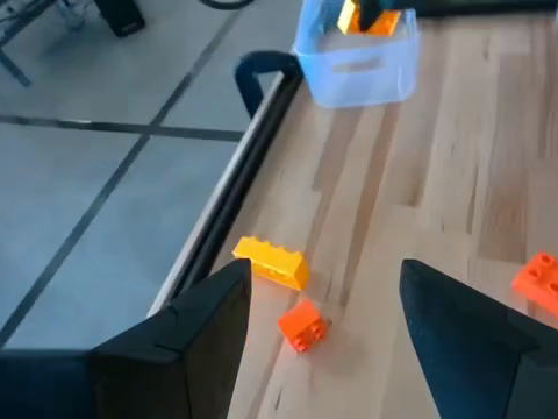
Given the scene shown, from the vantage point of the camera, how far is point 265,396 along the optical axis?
11.57 inches

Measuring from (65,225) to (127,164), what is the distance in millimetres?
414

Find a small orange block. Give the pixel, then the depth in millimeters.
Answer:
(301, 326), 286 millimeters

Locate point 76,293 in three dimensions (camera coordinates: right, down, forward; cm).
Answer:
(-82.6, 34.5, 156.7)

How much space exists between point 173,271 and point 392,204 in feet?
0.747

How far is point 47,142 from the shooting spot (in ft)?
7.669

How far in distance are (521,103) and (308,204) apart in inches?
10.07

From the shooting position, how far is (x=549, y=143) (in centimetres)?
35.3

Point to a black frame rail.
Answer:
(219, 221)

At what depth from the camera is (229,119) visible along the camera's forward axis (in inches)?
77.88

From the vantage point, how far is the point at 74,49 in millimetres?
3047

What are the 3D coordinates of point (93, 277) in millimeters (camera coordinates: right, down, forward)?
(-768, 283, 1594)

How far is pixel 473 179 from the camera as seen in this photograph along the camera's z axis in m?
0.354

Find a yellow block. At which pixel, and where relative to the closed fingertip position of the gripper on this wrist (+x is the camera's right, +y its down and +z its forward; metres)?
[270,261], offset (-0.023, 0.025, 0.220)

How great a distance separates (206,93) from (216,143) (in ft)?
1.489

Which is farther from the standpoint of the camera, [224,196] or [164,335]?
[224,196]

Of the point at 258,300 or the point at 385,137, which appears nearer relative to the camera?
the point at 258,300

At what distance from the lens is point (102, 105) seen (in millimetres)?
2425

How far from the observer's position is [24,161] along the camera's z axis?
227.8 centimetres

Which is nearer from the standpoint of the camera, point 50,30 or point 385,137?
point 385,137
